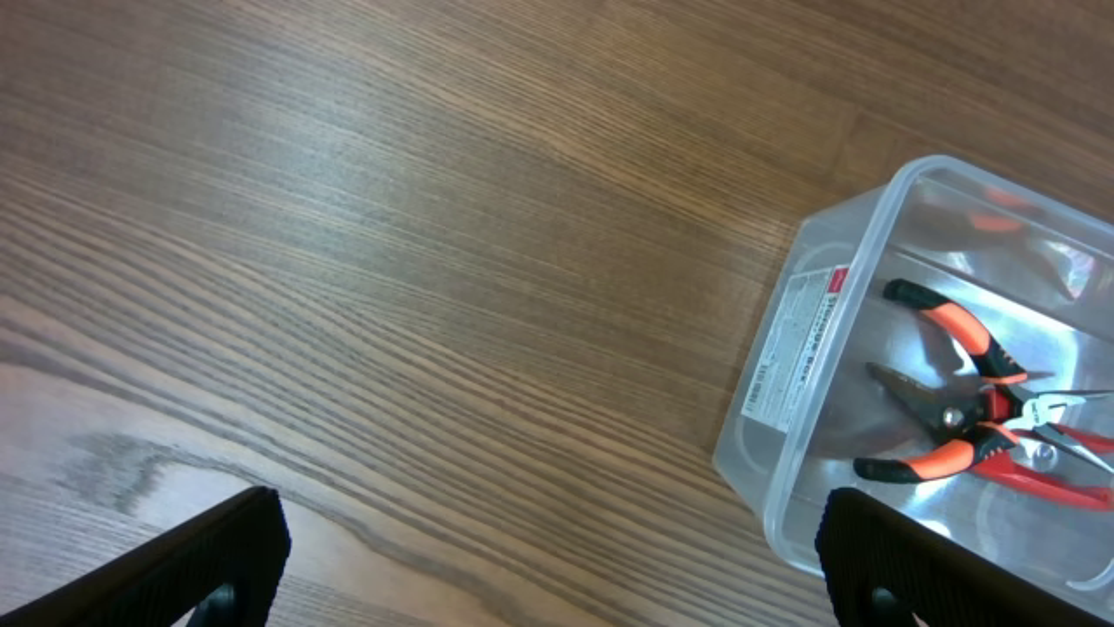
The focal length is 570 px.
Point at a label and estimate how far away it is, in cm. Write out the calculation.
Location: (803, 319)
Edge pixels: (764, 422), (820, 270)
Size in the image = √((820 - 764)² + (422 - 270)²) = 162 px
True size ≈ 7.8 cm
Depth = focal length · true size / size in the image = 570 · 7.8 / 162 = 27.4 cm
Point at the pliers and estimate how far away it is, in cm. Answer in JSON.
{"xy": [977, 424], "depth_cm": 32.3}
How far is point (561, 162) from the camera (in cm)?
31.7
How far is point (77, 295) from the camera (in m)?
0.30
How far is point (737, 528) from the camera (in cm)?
33.3
